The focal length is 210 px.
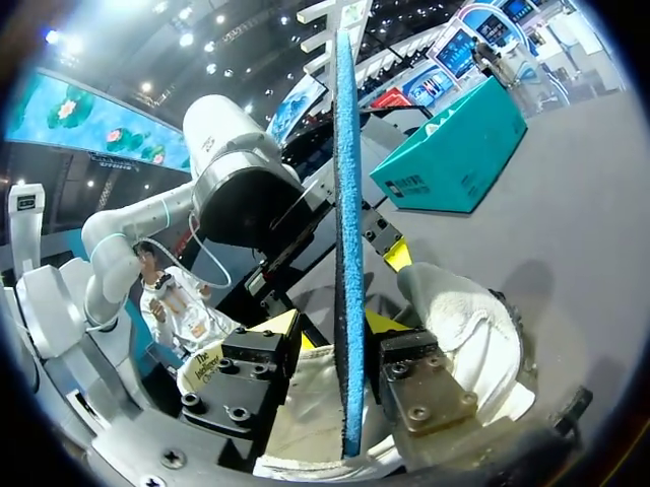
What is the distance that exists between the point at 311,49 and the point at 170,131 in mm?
5047

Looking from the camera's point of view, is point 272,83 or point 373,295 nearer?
point 373,295

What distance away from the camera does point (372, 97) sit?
628.6cm

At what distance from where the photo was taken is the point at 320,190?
0.165 metres

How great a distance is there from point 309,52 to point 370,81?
242.9 centimetres

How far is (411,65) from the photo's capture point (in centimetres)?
573.3

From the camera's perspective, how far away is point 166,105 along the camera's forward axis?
11.592 feet

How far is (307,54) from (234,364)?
7.936m

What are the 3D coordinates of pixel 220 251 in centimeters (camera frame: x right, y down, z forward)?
(-143.2, 22.0, 257.7)

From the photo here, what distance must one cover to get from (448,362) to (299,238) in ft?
0.481

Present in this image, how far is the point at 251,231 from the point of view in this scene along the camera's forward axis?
16.6cm

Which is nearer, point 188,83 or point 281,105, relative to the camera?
point 188,83

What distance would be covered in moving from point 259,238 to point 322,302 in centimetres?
37.7

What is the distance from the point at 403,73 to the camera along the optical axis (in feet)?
19.366

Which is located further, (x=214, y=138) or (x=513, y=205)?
(x=513, y=205)

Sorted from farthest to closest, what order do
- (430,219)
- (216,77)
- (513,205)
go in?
(216,77)
(430,219)
(513,205)

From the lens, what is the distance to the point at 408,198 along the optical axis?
500mm

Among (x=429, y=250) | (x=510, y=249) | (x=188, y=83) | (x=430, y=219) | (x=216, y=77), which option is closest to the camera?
(x=510, y=249)

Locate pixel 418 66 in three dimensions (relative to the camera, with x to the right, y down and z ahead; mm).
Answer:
(3273, -6180, 5621)

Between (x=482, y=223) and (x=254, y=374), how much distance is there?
31.8 centimetres

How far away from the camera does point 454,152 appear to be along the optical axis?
280 mm

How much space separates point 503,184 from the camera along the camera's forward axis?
0.265 metres

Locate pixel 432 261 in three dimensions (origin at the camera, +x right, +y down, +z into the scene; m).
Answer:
(0.155, 0.041, 0.299)
